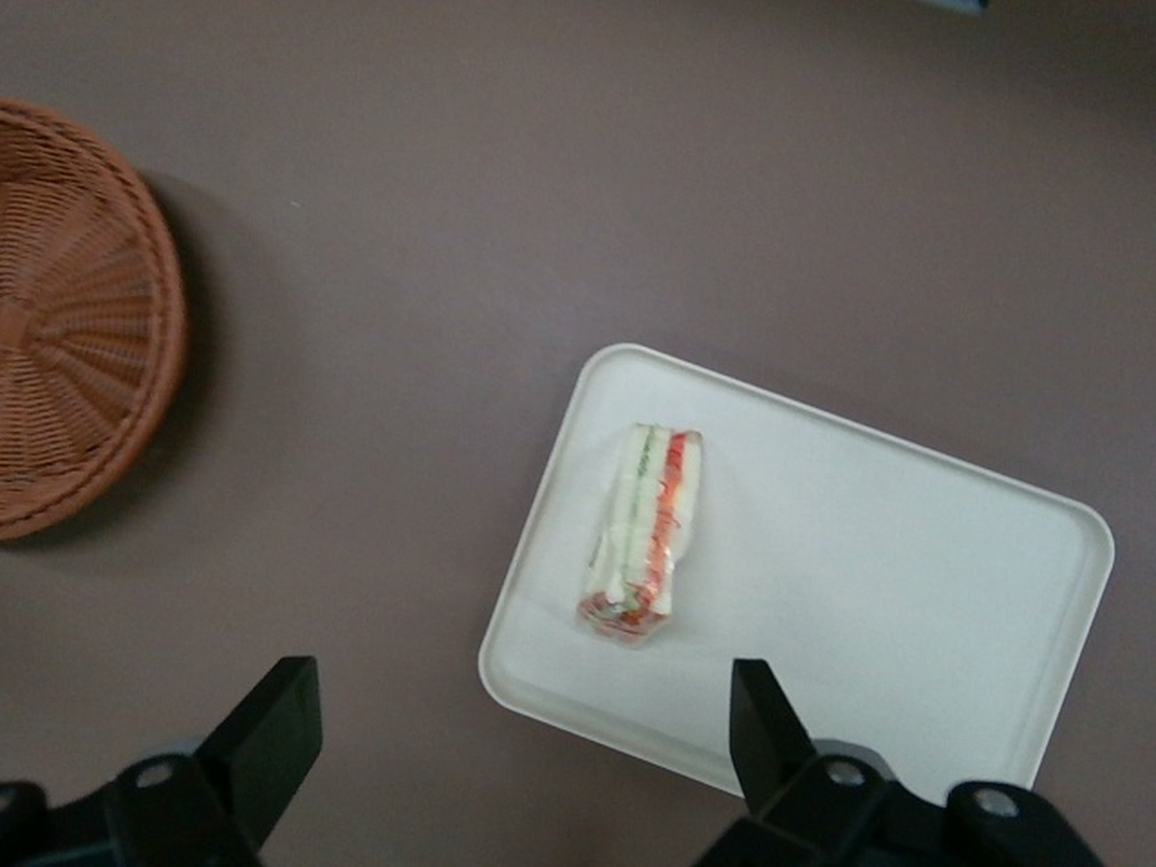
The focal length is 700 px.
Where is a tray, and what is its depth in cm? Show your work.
Location: (867, 578)
Edges: (529, 513), (1060, 703)
Apparent size = sqrt((1060 - 529)^2 + (703 - 513)^2) = 564 px
Real size ≈ 37.8 cm
Distance from the camera = focal length * real size / apparent size = 700 * 37.8 / 564 = 46.9 cm
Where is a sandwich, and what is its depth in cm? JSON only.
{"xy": [643, 526], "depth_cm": 42.3}
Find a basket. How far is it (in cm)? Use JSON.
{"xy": [73, 344], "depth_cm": 49.2}
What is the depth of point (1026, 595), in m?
0.47
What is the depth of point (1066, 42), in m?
0.48
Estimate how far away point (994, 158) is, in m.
0.48
